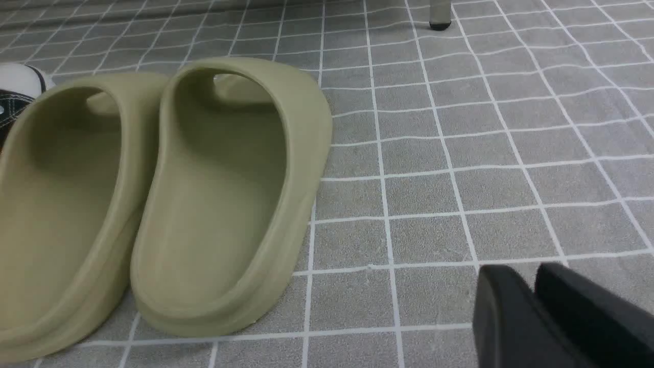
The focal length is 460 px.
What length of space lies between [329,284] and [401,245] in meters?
0.052

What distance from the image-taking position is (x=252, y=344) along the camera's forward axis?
10.16 inches

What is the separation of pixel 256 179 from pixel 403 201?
10.5 cm

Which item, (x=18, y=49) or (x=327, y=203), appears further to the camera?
(x=18, y=49)

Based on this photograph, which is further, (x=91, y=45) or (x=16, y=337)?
(x=91, y=45)

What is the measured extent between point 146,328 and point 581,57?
0.414m

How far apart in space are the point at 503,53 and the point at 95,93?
35.1 centimetres

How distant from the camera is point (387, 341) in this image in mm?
249

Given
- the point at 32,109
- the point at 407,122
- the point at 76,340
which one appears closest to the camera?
the point at 76,340

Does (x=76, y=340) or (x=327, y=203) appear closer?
(x=76, y=340)

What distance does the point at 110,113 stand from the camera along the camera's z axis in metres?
0.349

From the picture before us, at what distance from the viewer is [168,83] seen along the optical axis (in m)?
0.303

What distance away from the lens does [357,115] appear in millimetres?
402

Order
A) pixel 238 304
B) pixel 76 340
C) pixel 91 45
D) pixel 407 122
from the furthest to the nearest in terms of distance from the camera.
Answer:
pixel 91 45 → pixel 407 122 → pixel 76 340 → pixel 238 304

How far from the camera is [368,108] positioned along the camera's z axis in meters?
0.408

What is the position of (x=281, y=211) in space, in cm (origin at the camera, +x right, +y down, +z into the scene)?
(-2.9, 1.0, 24.6)

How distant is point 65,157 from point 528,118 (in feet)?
1.143

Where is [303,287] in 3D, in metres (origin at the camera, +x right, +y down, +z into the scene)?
(-0.020, 0.058, 0.281)

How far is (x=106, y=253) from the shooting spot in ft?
0.863

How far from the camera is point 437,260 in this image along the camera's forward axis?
281 mm

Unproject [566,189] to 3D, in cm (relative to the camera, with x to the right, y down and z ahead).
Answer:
(15.3, -0.2, 30.9)

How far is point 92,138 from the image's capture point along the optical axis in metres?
0.344

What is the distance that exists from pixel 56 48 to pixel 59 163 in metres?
0.357
